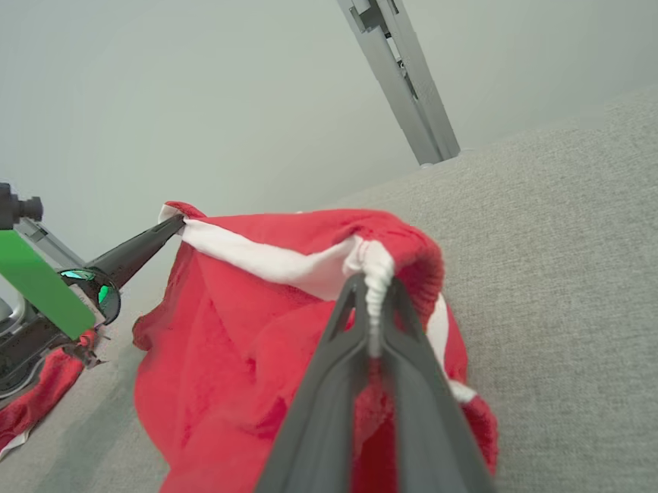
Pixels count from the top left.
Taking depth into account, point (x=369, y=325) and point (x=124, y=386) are 309 millimetres apart.
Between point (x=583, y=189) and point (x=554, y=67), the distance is 399 millimetres.
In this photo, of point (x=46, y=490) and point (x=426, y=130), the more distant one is point (x=426, y=130).
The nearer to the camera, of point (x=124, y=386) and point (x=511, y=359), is point (x=511, y=359).
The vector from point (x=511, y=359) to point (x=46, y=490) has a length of 333 millimetres.
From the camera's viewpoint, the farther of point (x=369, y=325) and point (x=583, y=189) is point (x=583, y=189).
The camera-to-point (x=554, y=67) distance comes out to 489 millimetres.
